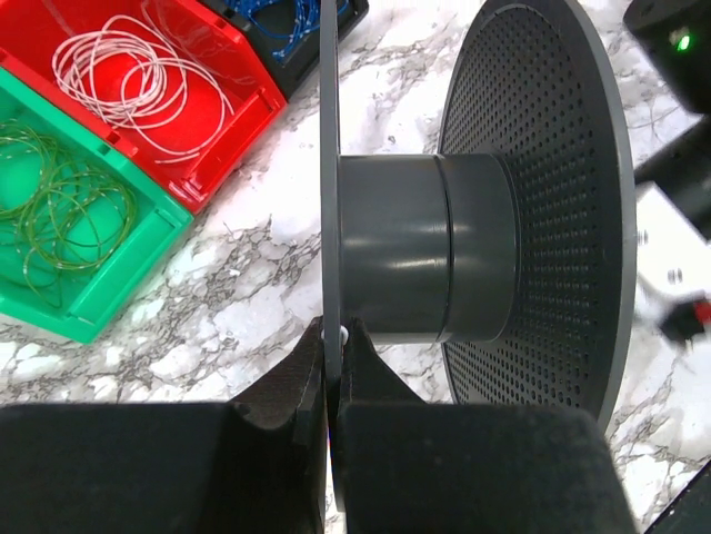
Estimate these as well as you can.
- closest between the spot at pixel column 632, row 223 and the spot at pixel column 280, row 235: spot at pixel column 632, row 223
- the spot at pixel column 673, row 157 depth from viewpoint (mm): 229
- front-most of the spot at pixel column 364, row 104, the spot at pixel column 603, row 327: spot at pixel column 603, row 327
